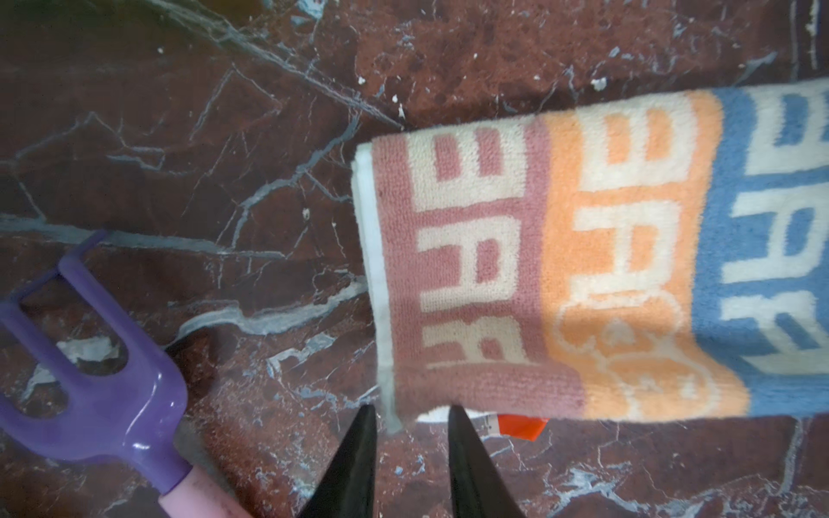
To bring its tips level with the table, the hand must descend 5.0 cm.
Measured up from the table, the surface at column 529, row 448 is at 0.0 cm.
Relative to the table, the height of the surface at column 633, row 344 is 1.9 cm.
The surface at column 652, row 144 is 2.5 cm above the table.
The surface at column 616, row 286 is 1.6 cm above the table.
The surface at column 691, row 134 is 2.5 cm above the table.
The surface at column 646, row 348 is 2.0 cm above the table.
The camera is 13.4 cm above the table.
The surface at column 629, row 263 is 1.7 cm above the table.
